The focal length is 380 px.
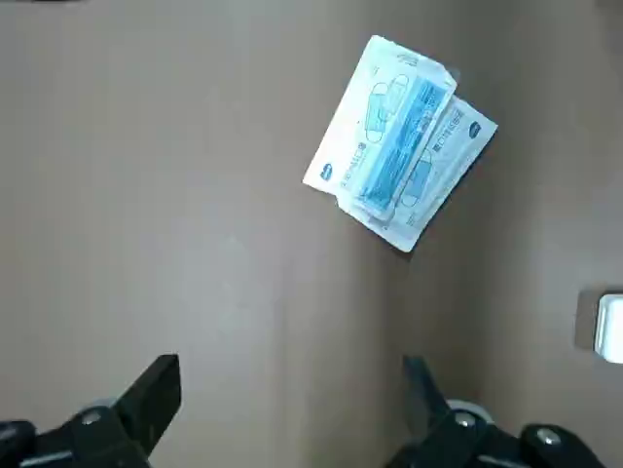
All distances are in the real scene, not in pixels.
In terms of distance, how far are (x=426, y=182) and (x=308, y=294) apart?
261mm

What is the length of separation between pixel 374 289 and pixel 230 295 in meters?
0.24

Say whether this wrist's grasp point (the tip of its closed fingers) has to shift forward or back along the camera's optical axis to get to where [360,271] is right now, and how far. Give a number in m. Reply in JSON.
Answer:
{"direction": "forward", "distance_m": 0.465}

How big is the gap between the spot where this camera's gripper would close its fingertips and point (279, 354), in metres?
0.51

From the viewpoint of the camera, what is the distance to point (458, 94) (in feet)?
1.92

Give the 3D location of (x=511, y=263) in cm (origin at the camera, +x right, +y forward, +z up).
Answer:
(33.0, 62.5, -4.0)

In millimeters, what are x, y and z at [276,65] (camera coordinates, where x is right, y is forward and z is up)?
(-55, 574, 265)

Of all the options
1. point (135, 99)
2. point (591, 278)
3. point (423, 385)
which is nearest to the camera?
point (423, 385)

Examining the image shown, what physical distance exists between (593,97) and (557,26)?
0.12 m

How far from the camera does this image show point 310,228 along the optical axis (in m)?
0.61

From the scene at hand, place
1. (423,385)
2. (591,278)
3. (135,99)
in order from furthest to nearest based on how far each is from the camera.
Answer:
1. (591,278)
2. (135,99)
3. (423,385)

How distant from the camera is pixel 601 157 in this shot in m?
0.60

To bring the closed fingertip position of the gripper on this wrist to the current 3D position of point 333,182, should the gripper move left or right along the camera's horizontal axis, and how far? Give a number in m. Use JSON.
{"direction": "right", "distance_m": 0.040}

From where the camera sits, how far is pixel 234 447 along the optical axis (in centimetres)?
66.0

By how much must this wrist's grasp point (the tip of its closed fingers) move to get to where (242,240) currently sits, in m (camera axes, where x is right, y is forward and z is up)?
(-0.105, 0.454, 0.049)

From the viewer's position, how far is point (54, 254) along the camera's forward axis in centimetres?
60.6

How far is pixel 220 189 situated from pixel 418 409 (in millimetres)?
530

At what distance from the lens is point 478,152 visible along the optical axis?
0.59 metres

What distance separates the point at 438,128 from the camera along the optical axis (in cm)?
57.6

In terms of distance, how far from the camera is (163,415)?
12.7 centimetres

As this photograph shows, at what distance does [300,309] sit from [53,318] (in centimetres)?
41.0

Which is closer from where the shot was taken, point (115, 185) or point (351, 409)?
point (115, 185)

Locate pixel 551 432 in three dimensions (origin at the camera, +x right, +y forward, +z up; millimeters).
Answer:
(57, 89, -46)

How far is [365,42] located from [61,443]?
0.61 m

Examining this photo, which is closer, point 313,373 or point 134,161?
point 134,161

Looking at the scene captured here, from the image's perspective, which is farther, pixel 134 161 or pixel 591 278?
pixel 591 278

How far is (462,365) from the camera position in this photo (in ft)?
2.12
